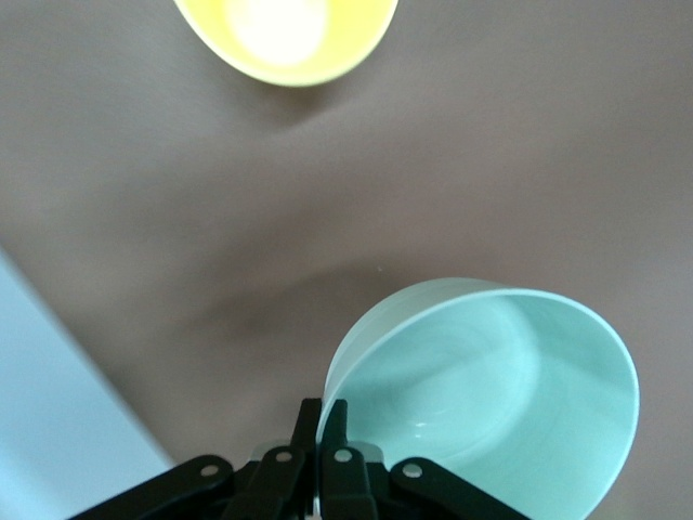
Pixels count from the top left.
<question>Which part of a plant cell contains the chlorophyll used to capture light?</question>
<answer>Chlorophyll is found in the chloroplasts.</answer>
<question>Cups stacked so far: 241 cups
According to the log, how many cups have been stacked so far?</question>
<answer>241 cups</answer>
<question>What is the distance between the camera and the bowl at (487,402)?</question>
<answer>0.198 m.</answer>
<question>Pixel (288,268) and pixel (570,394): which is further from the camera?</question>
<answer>Pixel (288,268).</answer>
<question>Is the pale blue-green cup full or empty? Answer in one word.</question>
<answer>Empty</answer>
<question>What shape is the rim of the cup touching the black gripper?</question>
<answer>The rim is round.</answer>
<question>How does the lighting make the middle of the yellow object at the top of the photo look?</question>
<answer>Very bright and washed out</answer>
